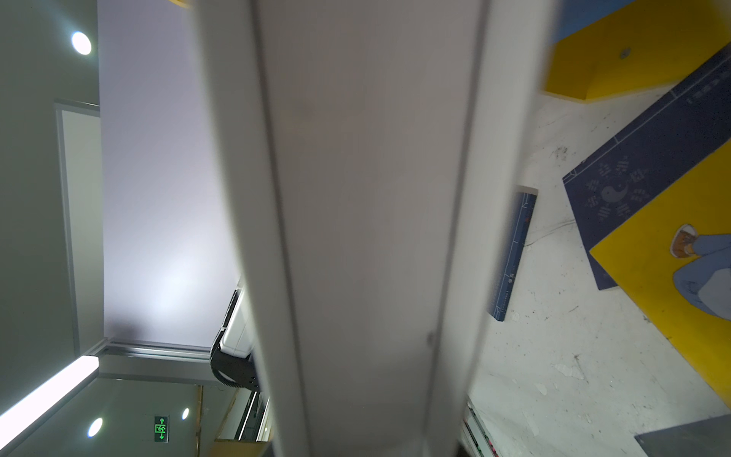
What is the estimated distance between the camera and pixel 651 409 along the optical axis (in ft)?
0.694

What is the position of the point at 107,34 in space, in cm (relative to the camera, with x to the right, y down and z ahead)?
(-63.8, -43.8, 64.2)

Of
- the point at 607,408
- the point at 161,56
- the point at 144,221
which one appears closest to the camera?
the point at 607,408

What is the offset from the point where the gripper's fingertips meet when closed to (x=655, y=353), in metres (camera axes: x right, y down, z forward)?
(0.247, 0.053, 0.120)

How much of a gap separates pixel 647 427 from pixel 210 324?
95.2cm

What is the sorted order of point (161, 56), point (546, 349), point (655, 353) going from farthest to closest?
point (161, 56) → point (546, 349) → point (655, 353)

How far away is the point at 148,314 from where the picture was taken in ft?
2.624

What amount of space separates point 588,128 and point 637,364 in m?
0.232

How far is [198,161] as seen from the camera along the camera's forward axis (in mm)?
716

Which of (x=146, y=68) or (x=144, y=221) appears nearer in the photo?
(x=146, y=68)

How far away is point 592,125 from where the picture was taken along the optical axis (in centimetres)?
29.6

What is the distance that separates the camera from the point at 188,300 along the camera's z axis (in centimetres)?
79.8

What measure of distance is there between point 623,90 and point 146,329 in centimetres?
117.9

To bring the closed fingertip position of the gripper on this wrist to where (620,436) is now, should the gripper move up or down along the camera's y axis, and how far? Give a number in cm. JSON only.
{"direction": "down", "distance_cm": 13.0}

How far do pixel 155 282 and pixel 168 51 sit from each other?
1.997 feet

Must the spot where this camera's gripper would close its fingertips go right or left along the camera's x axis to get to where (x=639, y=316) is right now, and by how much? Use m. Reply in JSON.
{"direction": "right", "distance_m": 0.249}

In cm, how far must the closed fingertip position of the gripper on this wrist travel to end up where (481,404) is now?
44.0

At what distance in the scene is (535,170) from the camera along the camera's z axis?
371 millimetres

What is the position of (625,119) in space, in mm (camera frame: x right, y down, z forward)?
(270, -98, 262)

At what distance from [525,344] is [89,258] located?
1344 millimetres

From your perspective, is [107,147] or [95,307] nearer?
[107,147]

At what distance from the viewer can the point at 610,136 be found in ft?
0.899

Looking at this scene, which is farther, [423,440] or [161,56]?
[161,56]

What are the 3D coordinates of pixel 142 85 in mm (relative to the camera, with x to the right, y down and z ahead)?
(-572, -333, 670)

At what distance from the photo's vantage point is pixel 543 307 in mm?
326

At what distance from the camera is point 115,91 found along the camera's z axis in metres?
0.669

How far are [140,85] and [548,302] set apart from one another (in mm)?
982
